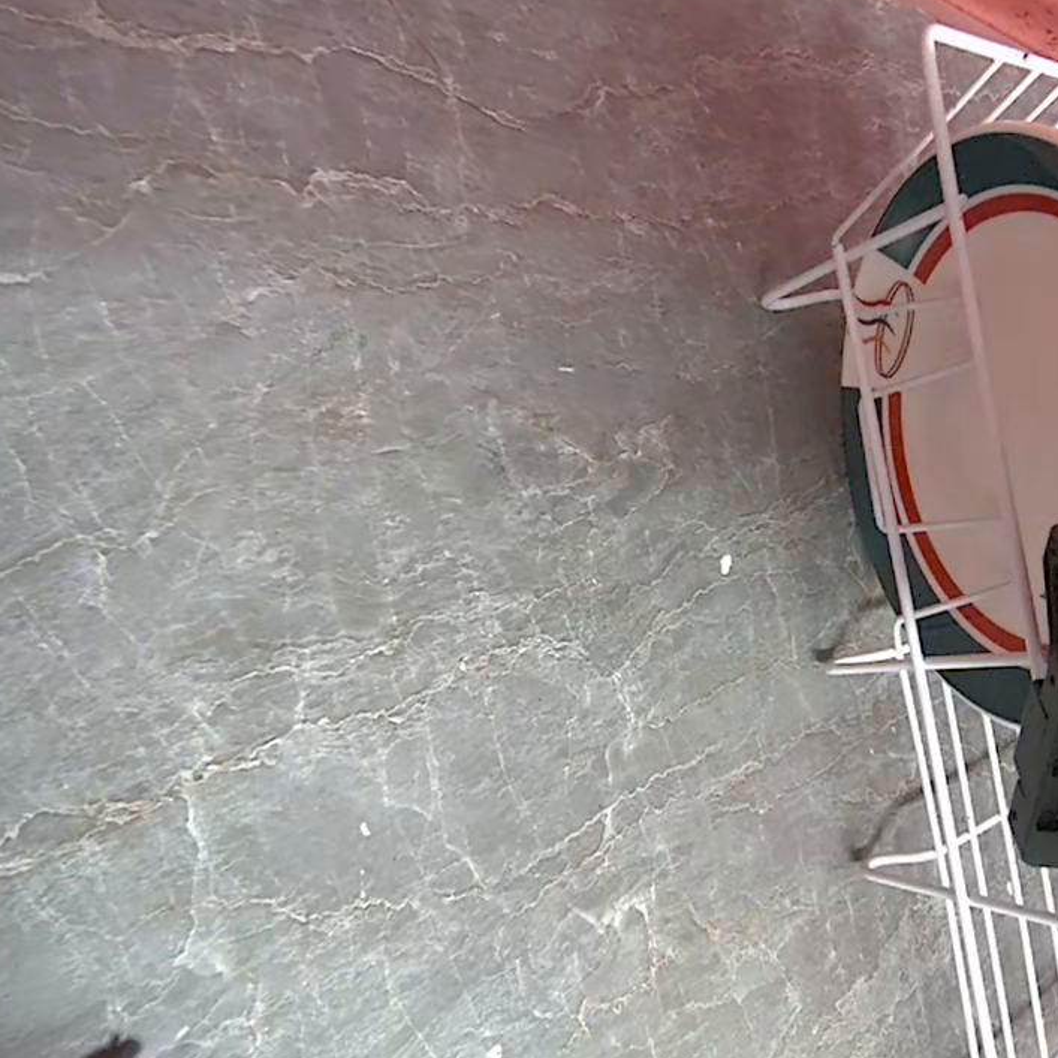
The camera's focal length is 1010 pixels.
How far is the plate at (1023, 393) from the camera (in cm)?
31.0
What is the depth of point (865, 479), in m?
0.439
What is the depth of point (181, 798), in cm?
26.3
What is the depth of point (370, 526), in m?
0.306
